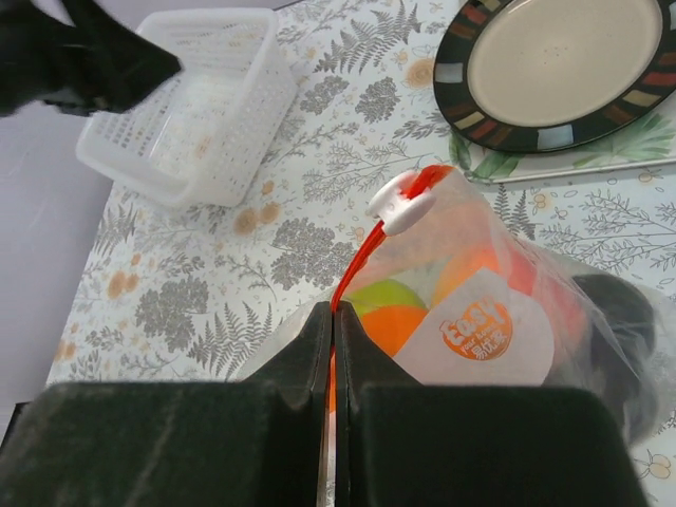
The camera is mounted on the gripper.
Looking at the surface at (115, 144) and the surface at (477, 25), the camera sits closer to the surface at (477, 25).
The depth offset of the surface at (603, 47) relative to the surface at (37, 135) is -34.4 cm.
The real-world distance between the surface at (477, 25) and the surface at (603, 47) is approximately 12.4 cm.
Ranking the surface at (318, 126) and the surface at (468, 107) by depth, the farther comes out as the surface at (318, 126).
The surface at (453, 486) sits 2.9 cm from the camera.
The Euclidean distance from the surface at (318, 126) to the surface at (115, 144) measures 39.7 cm.
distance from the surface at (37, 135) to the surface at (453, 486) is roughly 88.4 cm
